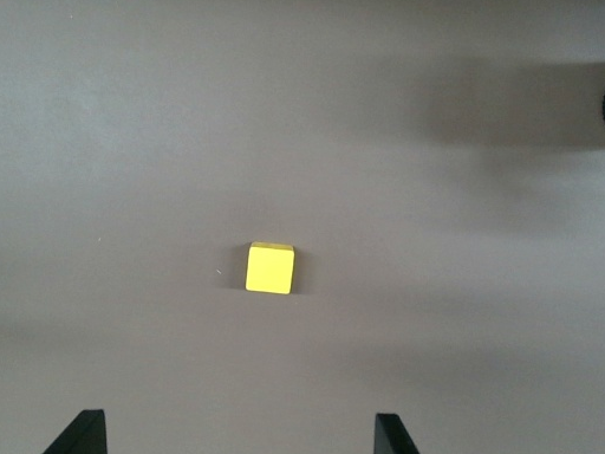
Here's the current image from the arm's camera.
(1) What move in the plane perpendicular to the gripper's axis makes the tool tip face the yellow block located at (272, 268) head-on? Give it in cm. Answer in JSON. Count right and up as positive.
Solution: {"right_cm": 1.1, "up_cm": 0.7}
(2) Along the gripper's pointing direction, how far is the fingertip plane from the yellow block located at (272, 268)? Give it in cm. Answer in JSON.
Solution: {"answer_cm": 35.4}
